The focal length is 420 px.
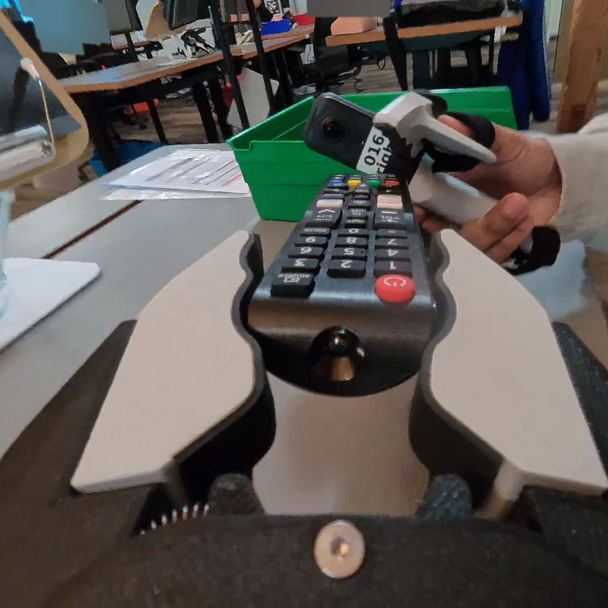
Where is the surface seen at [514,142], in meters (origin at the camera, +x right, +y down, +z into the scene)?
(0.137, -0.104, 0.249)

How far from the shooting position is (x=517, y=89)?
1732 mm

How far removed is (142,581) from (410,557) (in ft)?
0.100

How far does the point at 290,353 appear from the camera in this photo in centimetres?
9.5

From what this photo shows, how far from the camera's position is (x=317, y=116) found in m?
0.310

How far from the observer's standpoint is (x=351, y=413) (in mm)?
273

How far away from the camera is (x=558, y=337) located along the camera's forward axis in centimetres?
8.1

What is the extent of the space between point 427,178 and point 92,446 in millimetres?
236

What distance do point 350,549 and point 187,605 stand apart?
0.019 metres

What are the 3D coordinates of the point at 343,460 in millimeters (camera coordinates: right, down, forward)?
(25, 87, 248)

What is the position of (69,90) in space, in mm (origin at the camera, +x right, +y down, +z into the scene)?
(-1187, -1103, 2197)

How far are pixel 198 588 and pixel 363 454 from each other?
209 millimetres

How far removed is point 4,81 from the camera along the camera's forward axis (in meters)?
0.385

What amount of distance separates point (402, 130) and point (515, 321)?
5.07 inches

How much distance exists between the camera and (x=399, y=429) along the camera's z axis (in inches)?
10.09

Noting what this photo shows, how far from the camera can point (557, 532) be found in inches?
2.15

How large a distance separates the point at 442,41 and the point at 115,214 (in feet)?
4.878

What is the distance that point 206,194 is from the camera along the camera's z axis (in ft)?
2.058
